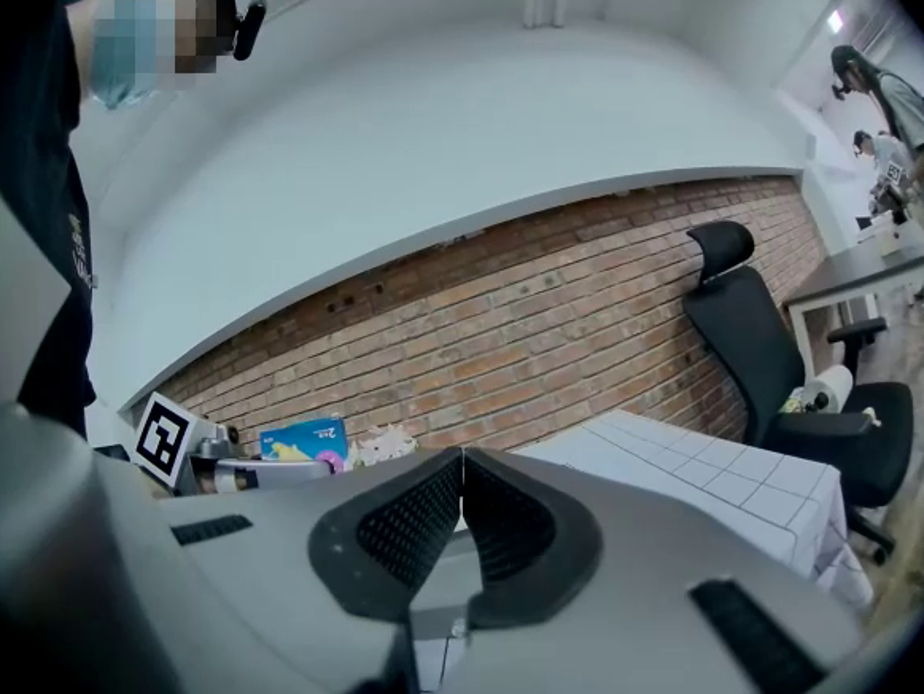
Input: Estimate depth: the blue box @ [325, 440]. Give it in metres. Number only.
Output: 0.201
